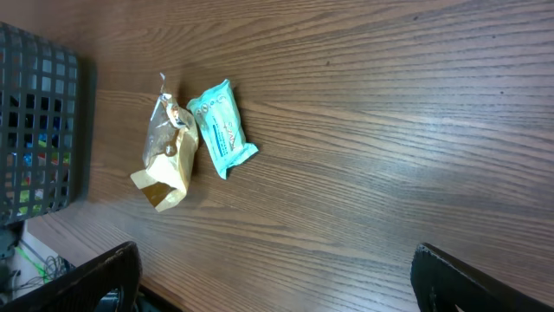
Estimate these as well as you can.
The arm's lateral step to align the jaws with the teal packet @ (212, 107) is 9.2 cm to the left.
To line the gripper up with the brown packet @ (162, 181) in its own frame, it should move 17.0 cm to the left and 13.9 cm down.
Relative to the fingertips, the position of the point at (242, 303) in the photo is lower.
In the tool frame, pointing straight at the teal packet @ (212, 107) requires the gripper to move down.
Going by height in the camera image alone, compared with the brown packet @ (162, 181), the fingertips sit lower.
